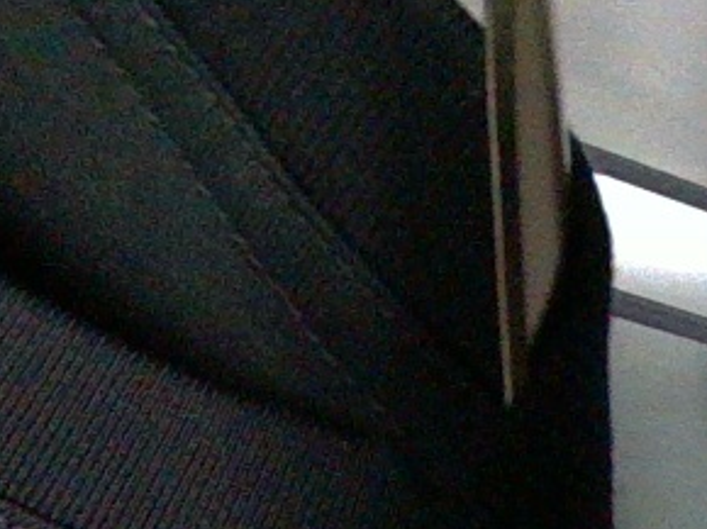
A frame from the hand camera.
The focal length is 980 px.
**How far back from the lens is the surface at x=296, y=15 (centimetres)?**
~8.8 cm.

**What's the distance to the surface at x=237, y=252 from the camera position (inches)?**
~3.7 in.

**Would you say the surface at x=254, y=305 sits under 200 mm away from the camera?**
Yep.

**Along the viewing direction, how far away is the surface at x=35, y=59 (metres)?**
~0.100 m.

